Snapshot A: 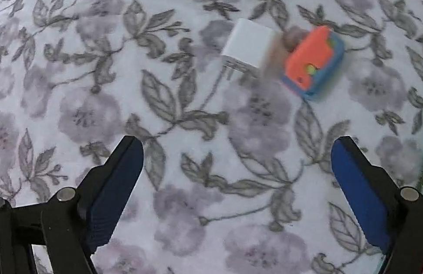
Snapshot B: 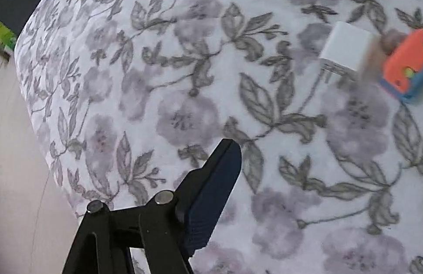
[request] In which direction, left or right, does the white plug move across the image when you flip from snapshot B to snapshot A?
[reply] Left
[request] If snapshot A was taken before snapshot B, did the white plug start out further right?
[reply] No
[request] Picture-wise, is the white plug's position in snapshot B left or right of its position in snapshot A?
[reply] Right
